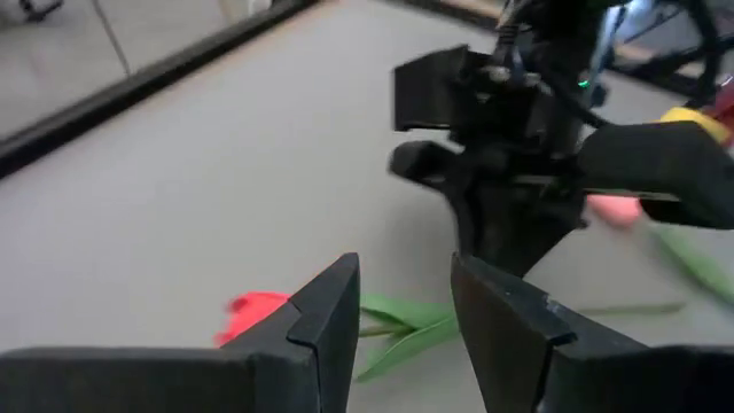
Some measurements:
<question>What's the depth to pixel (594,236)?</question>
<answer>321mm</answer>
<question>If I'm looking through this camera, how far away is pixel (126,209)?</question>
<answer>277mm</answer>
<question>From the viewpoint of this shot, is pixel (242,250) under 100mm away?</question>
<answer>No</answer>
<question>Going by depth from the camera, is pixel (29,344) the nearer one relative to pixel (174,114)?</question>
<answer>Yes</answer>
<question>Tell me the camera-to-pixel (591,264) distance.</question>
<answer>301mm</answer>
